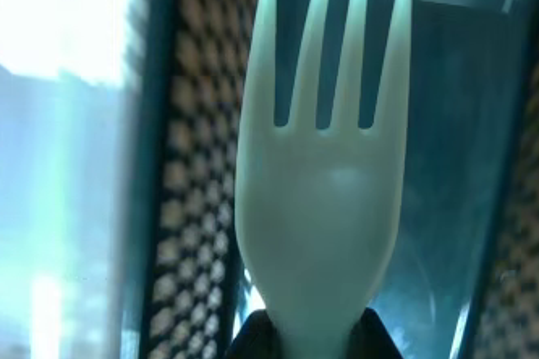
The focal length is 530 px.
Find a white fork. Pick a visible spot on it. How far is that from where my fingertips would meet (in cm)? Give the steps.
Where the fingertips would meet: at (308, 350), depth ~ 9.5 cm
White fork: at (290, 191), depth ~ 8.7 cm
Ahead = object depth - fingertip depth = 8.7 - 9.5 = -0.8 cm
Right of the fingertips ~ -0.3 cm
Down from the fingertips ~ -2.9 cm
Total distance = sqrt(ahead**2 + right**2 + down**2) = sqrt((-0.8)**2 + (-0.3)**2 + (-2.9)**2) = 3.0 cm
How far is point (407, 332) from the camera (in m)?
0.220
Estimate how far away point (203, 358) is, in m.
0.212
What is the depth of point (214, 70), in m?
0.173
